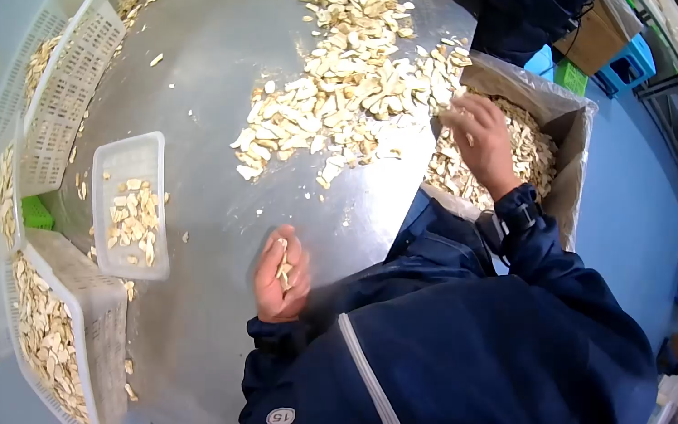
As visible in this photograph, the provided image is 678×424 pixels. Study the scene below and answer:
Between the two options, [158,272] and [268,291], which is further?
[158,272]

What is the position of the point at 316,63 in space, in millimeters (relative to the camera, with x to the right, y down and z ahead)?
(-36, -244, 413)

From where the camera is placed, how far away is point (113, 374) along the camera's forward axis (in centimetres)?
37.4

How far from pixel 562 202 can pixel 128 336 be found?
1069 millimetres

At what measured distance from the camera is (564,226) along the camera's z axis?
0.485m

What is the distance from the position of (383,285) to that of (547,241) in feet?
0.817

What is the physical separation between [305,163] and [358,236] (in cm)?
13.9

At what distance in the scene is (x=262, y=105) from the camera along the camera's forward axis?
42.0 centimetres

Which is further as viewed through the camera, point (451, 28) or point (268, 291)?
point (451, 28)

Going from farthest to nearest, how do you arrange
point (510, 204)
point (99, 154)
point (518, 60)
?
1. point (518, 60)
2. point (99, 154)
3. point (510, 204)

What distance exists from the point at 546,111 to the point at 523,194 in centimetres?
42.2

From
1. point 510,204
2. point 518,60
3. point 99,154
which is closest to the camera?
point 510,204

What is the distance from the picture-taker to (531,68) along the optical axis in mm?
638

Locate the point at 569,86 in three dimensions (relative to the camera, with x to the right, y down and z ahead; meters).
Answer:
(1.285, -0.682, 1.022)

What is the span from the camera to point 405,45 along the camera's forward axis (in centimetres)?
41.4

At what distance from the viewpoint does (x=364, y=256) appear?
42.7 cm

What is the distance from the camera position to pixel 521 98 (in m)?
0.589

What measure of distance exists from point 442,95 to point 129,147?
57.3cm

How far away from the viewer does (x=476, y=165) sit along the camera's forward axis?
0.376 metres

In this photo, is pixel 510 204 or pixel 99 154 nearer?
pixel 510 204

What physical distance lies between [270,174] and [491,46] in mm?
593

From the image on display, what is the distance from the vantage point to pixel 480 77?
0.611 metres

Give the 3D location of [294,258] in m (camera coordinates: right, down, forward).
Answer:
(-0.060, 0.062, 0.367)
